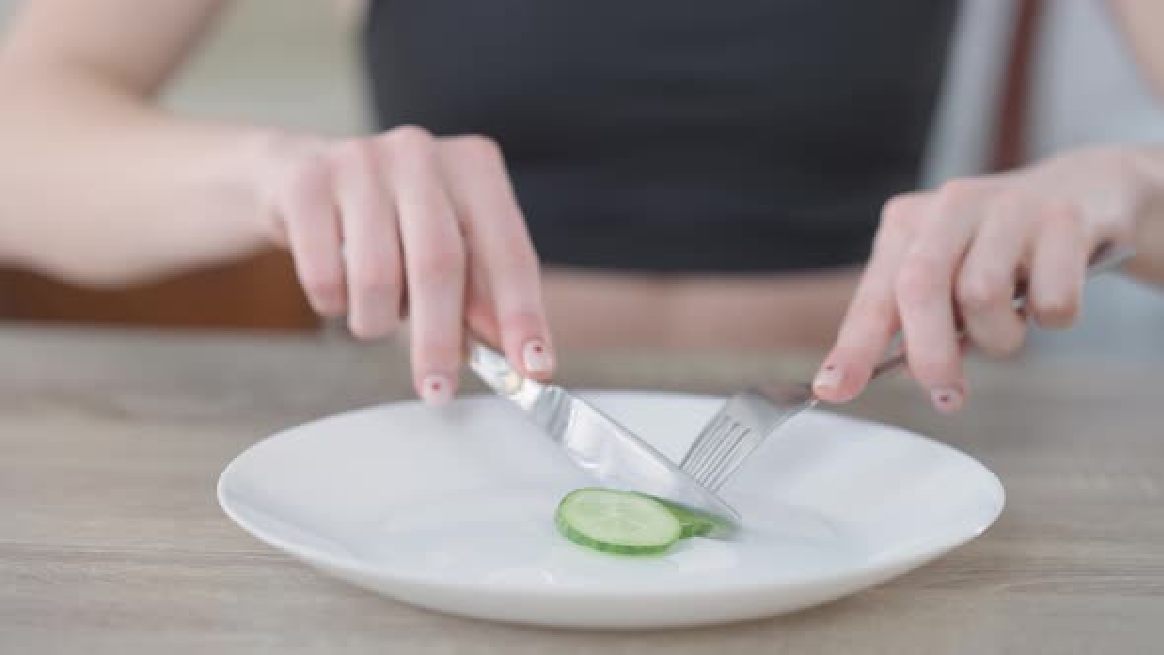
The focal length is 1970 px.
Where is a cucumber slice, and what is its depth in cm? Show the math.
Position in the image: (616, 521)
Edge pixels: (557, 511), (681, 531)
Size in the image = √((681 - 557)² + (531 - 511)²) = 126 px
True size ≈ 3.9 cm
Depth = focal length · true size / size in the image = 1970 · 3.9 / 126 = 61.0 cm
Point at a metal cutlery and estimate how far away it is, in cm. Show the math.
Position in the image: (792, 401)
Edge pixels: (681, 464), (1131, 251)
Size in the image = √((1131 - 681)² + (464 - 251)²) = 498 px
True size ≈ 17.3 cm
Depth = focal length · true size / size in the image = 1970 · 17.3 / 498 = 68.4 cm
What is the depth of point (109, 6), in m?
1.02
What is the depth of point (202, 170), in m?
0.83
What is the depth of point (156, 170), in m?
0.86
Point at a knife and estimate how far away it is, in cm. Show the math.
Position in the image: (600, 440)
Edge pixels: (468, 356), (736, 529)
Size in the image = √((736 - 468)² + (529 - 356)²) = 319 px
True size ≈ 11.1 cm
Depth = focal length · true size / size in the image = 1970 · 11.1 / 319 = 68.5 cm
